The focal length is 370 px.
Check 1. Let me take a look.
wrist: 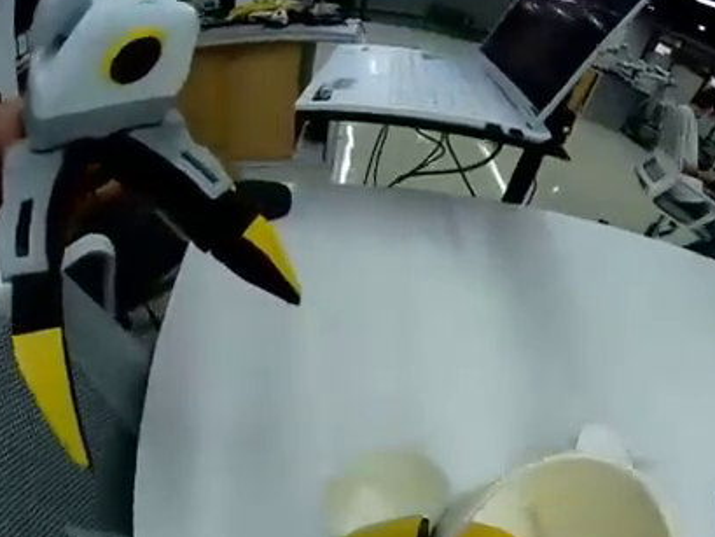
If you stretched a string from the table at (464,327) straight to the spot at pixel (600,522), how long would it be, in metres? 0.26
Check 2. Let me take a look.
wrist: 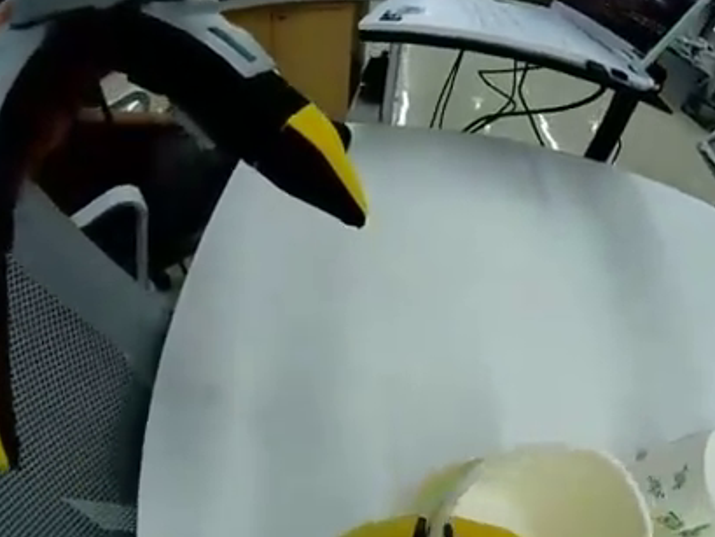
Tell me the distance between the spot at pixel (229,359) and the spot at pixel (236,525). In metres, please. 0.10
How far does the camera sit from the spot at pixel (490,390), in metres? 0.21
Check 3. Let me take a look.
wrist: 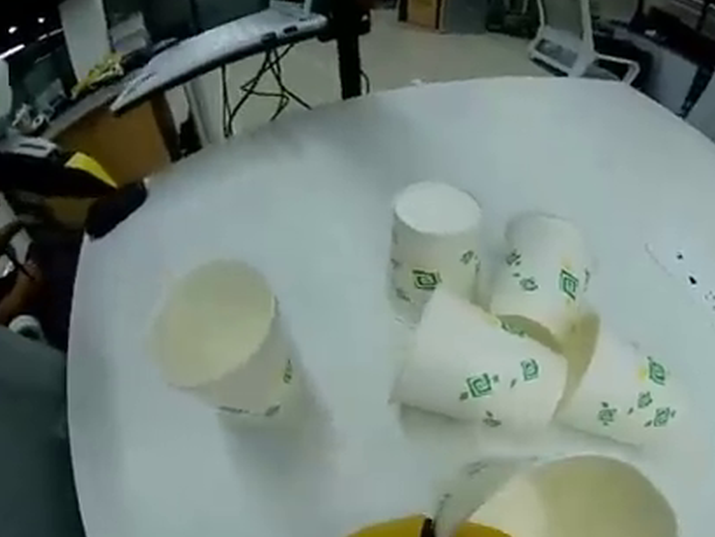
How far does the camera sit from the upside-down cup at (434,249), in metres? 0.21
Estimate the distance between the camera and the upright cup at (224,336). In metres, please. 0.16
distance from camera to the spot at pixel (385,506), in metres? 0.18
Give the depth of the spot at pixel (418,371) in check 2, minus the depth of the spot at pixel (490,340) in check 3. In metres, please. 0.05
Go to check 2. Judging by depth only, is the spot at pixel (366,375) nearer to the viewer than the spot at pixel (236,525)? no
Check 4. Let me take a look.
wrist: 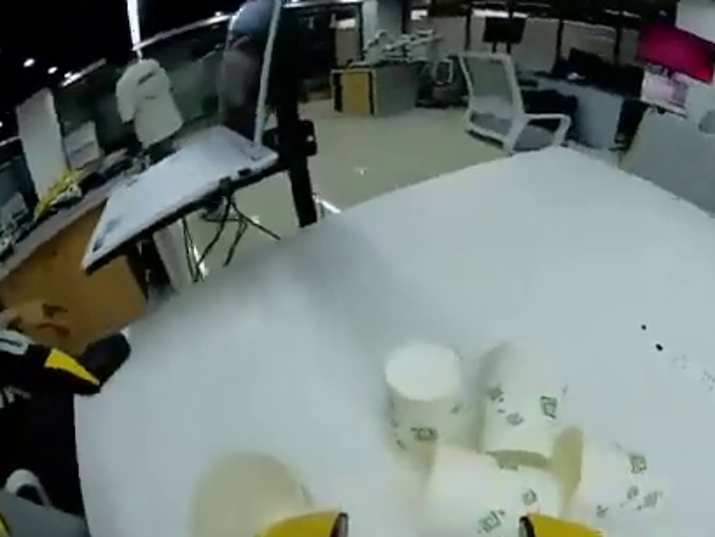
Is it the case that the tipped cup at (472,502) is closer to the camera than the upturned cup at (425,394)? yes
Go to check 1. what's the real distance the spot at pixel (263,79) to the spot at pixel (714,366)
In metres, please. 1.78
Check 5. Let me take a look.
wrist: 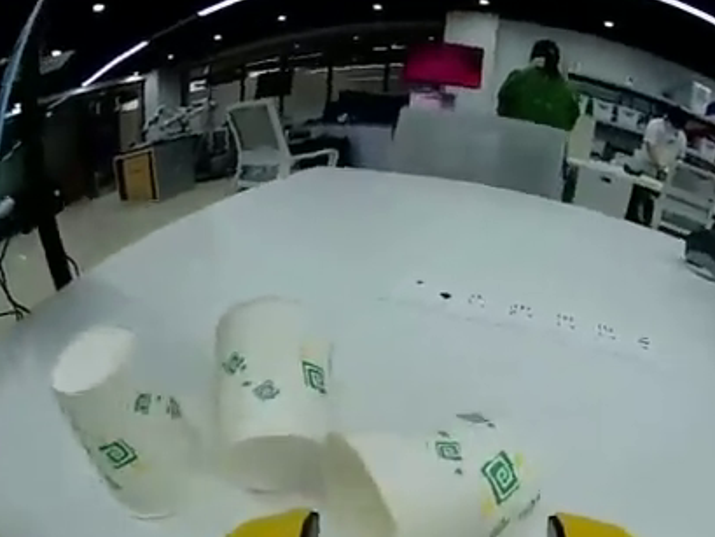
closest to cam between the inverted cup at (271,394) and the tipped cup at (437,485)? tipped cup
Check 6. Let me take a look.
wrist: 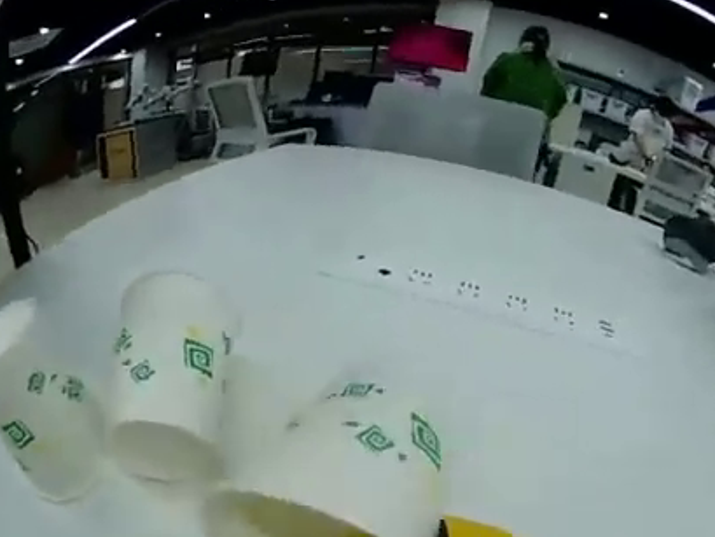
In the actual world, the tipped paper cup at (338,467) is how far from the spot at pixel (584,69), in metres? 4.67
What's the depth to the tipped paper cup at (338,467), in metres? 0.09
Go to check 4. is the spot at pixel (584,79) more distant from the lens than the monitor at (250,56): yes
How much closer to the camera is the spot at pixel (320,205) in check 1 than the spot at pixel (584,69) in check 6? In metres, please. 2.74
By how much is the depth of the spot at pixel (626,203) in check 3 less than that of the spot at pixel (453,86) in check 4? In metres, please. 4.15
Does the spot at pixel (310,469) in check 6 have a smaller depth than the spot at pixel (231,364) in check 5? yes
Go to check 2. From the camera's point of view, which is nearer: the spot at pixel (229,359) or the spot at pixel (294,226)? spot at pixel (229,359)
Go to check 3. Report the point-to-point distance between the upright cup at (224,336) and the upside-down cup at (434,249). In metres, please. 0.12
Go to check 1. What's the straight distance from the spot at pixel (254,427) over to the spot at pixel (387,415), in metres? 0.11
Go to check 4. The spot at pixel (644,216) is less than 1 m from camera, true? yes
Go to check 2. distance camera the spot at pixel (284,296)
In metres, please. 0.26
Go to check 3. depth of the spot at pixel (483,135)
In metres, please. 0.44
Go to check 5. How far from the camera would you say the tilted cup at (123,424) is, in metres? 0.13
